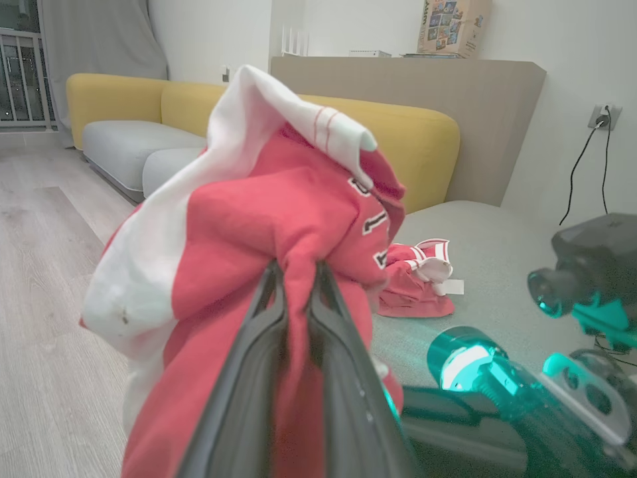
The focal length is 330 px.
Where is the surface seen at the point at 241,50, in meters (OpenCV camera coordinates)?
(-0.547, -1.345, 2.240)

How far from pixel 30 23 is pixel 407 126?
3595 mm

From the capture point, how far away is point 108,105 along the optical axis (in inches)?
92.75

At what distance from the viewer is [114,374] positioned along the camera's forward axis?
0.771 m

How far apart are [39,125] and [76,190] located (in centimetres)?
179.8

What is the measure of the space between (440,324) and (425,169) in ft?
2.803

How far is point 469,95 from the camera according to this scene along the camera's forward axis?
126.7 centimetres

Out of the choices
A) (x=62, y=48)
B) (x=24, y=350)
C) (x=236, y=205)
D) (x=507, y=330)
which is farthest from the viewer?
(x=62, y=48)

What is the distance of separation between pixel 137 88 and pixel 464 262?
2724 mm

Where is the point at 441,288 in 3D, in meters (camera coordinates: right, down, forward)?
(0.200, 0.080, 0.540)

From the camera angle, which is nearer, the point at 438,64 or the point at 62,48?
the point at 438,64

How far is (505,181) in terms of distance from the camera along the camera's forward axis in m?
1.365

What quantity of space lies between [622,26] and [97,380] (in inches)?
77.78

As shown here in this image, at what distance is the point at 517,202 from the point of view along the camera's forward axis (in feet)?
4.751

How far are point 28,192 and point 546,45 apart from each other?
2691 millimetres

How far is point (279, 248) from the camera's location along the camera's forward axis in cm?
9.7

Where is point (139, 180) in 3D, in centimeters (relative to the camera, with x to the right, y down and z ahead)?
(-95.3, -30.9, 167.2)

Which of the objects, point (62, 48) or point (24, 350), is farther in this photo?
point (62, 48)

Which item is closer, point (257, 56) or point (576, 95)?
point (576, 95)

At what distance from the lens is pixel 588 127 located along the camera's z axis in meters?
1.219

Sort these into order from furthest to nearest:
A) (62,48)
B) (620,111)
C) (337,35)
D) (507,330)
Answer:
(62,48) > (337,35) > (620,111) > (507,330)

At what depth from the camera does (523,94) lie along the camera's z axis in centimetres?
116.3

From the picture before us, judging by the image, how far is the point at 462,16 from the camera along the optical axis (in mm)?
1330
